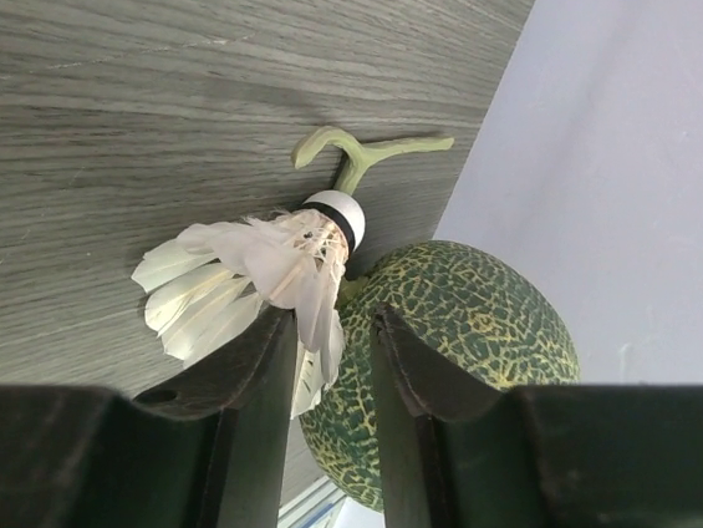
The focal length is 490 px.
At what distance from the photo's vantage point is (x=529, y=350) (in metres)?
0.176

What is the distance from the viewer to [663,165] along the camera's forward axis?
0.838 feet

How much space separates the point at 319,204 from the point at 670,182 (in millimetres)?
194

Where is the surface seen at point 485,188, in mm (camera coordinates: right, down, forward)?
(87, -49, 317)

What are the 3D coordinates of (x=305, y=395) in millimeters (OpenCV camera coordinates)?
(-14, 41, 152)

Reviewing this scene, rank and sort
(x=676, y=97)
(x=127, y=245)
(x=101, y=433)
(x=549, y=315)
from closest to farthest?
(x=101, y=433), (x=127, y=245), (x=549, y=315), (x=676, y=97)

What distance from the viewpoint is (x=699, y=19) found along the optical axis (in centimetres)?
23.4

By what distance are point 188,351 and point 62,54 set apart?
0.095 m

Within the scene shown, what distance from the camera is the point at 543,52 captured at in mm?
278

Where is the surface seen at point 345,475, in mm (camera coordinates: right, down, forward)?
(-2, 81, 188)

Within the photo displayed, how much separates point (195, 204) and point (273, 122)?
3.7 cm

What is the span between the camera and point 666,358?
0.275m

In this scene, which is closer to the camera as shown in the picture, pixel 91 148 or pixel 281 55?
pixel 91 148

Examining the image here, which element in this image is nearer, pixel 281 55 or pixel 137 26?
pixel 137 26

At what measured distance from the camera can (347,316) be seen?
191mm

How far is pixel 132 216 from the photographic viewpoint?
0.137 meters

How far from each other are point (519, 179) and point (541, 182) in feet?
0.045

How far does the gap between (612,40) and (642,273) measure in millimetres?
127

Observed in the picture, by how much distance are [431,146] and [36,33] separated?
0.170m

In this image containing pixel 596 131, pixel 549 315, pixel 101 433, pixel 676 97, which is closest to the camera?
pixel 101 433

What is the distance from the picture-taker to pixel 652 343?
27.8 cm

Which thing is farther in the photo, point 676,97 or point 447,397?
point 676,97

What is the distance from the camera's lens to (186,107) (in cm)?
13.1
